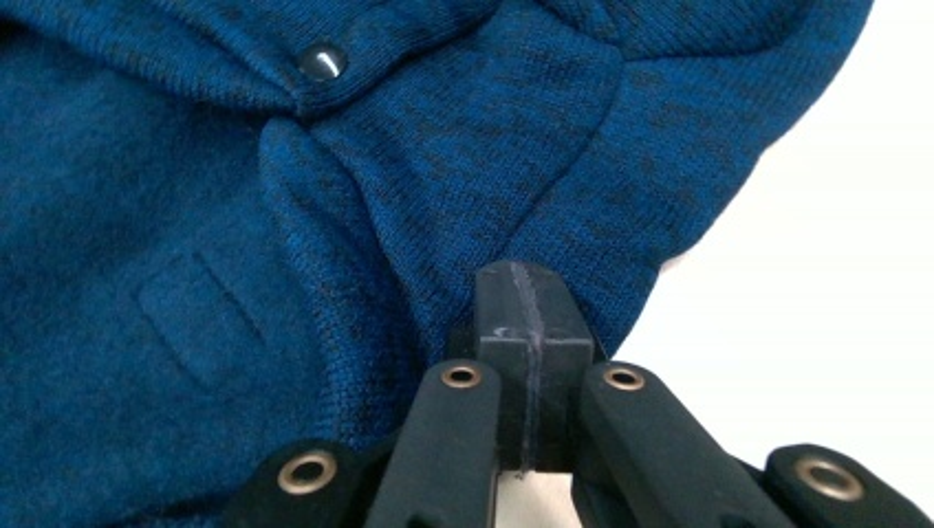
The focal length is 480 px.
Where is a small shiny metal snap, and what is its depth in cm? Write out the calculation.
Location: (322, 64)
Edges: (309, 75), (336, 48)
Apparent size = sqrt((336 - 309)**2 + (75 - 48)**2) = 38 px
True size ~ 1.0 cm
Distance = focal length * true size / apparent size = 480 * 1.0 / 38 = 12.6 cm
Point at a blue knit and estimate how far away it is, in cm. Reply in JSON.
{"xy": [258, 214], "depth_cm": 11.2}
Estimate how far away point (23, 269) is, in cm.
10.3
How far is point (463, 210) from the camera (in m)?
0.10
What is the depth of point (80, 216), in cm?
11.1
